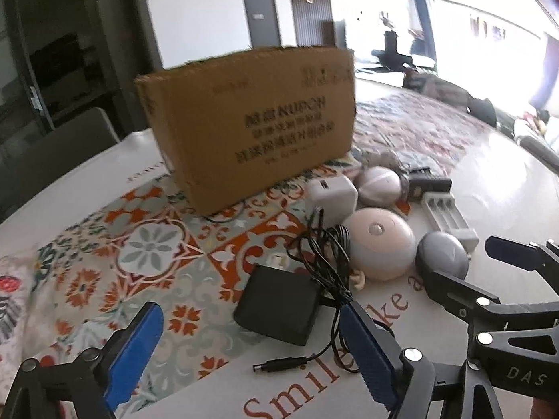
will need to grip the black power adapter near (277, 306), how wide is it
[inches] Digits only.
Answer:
2.0
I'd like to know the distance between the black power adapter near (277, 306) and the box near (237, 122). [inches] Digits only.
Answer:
6.4
